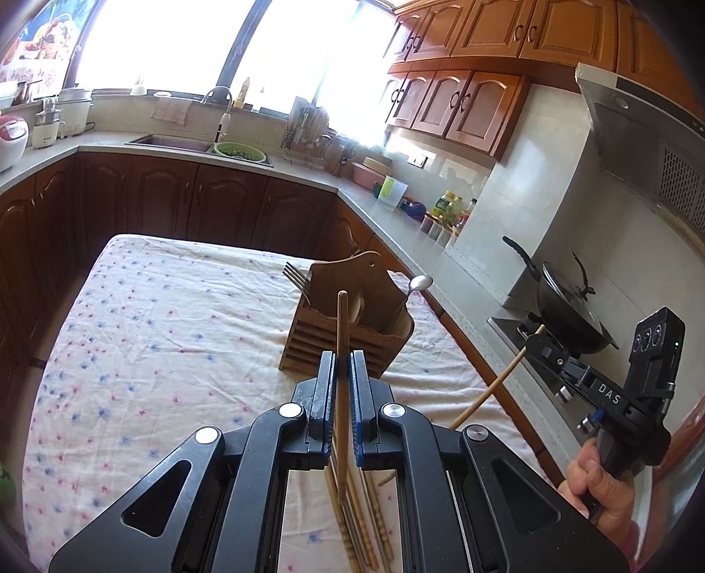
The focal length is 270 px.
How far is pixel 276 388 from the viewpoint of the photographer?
33.7cm

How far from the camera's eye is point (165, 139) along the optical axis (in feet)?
3.871

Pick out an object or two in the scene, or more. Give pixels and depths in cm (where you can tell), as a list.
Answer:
- wok [569,309]: 49.5 cm
- fork [296,276]: 29.4 cm
- floral-cloth table [154,335]: 31.3 cm
- wooden utensil holder [348,326]
- spoon [419,284]: 37.0 cm
- sink [172,143]

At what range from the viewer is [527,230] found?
0.751 m

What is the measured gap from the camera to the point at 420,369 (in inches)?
18.86

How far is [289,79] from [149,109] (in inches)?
38.15

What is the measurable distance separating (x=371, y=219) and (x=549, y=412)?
89.6 cm

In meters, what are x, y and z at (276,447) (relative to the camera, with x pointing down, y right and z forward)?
(0.042, -0.017, 0.063)

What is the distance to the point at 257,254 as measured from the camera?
0.586 m

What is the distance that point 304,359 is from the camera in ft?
1.169

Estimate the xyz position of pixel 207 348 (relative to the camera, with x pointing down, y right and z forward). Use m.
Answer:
(0.082, -0.182, 0.339)

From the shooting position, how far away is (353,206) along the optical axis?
3.864 feet

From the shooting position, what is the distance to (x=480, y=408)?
43.2 centimetres

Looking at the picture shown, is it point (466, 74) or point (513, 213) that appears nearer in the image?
point (513, 213)

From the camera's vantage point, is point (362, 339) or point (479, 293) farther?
point (479, 293)

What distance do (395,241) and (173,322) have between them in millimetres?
735

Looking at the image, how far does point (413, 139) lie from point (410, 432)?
2019 millimetres
